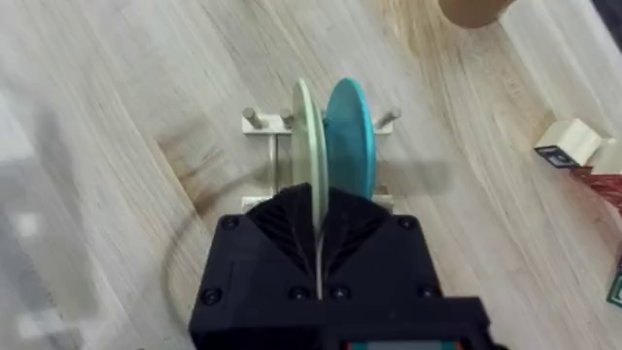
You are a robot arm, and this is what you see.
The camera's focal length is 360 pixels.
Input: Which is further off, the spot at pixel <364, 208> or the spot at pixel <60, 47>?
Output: spot at pixel <60, 47>
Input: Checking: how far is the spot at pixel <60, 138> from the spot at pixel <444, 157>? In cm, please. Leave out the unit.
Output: 33.0
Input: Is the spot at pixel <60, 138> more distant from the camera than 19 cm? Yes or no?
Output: Yes
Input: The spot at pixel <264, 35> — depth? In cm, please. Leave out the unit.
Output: 31.2
